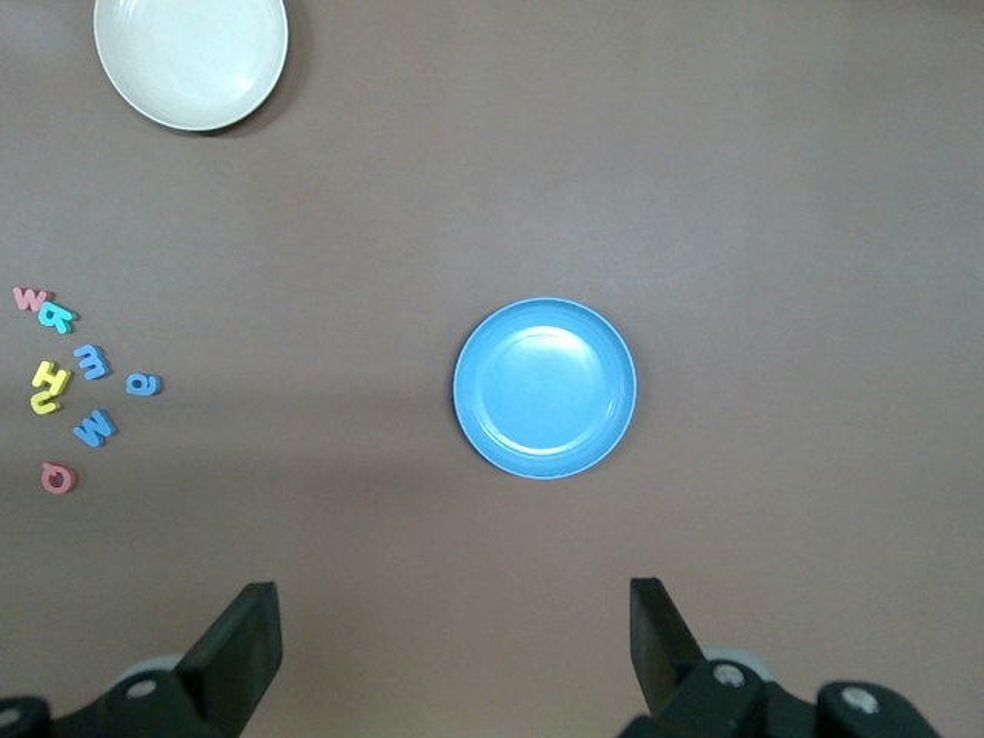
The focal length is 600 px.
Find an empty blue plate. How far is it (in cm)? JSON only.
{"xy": [545, 386], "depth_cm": 65.7}
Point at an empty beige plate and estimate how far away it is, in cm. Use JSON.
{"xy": [192, 57], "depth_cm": 62.5}
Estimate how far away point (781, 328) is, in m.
0.654
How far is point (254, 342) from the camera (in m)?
0.657
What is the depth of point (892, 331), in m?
0.654
